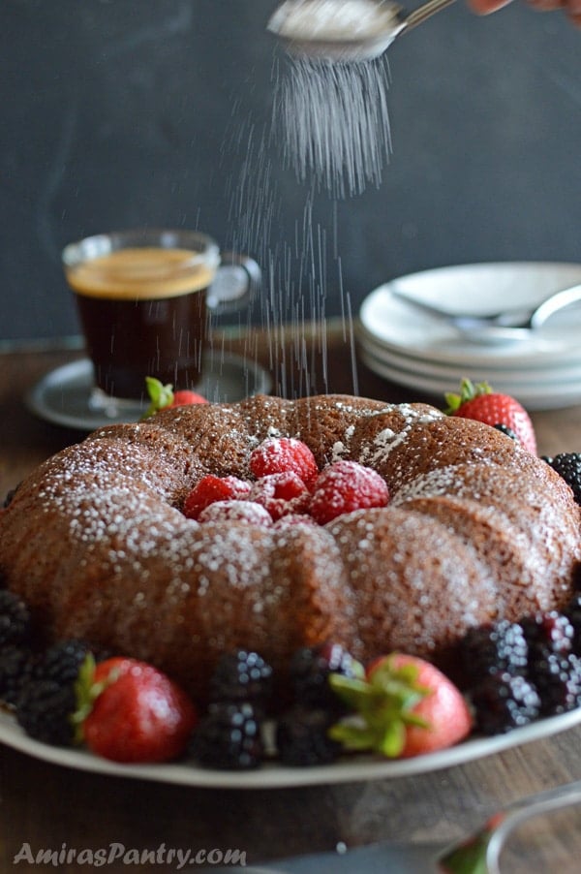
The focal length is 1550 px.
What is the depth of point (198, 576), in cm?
51.7
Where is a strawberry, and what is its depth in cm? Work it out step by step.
Location: (401, 708)
Edges: (340, 697), (470, 712)
Apparent size = √((470 - 340)² + (712 - 697)²) = 131 px
Actual size ≈ 3.9 cm
Depth = focal length · actual size / apparent size = 1550 · 3.9 / 131 = 46.1 cm
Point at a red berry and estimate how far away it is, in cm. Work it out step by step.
Location: (137, 713)
Edges: (94, 682), (185, 745)
Apparent size = √((185 - 94)² + (745 - 682)²) = 111 px
Actual size ≈ 3.4 cm
Depth = focal length · actual size / apparent size = 1550 · 3.4 / 111 = 47.5 cm
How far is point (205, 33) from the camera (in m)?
1.019
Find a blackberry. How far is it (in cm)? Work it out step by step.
Location: (319, 673)
Edges: (302, 704), (339, 644)
Apparent size = √((339 - 302)² + (704 - 644)²) = 70 px
Actual size ≈ 2.2 cm
Depth = focal length · actual size / apparent size = 1550 · 2.2 / 70 = 48.7 cm
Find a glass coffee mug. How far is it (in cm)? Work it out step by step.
Location: (153, 304)
Edges: (89, 351), (244, 256)
Apparent size = √((244 - 89)² + (351 - 256)²) = 182 px
Actual size ≈ 10.2 cm
Depth = focal length · actual size / apparent size = 1550 · 10.2 / 182 = 86.9 cm
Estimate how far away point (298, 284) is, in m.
1.135
